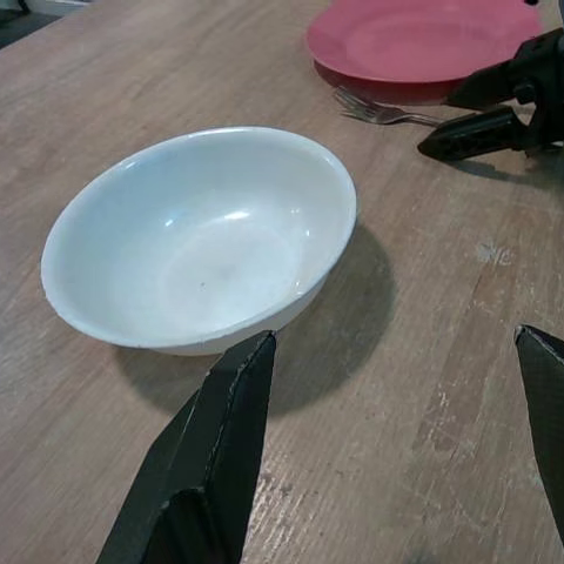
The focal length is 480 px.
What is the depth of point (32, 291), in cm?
27.4
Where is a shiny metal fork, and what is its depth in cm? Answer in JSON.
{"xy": [361, 108], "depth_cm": 37.7}
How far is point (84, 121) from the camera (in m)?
0.409
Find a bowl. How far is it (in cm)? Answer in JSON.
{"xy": [196, 247], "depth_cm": 27.9}
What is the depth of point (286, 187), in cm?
28.6
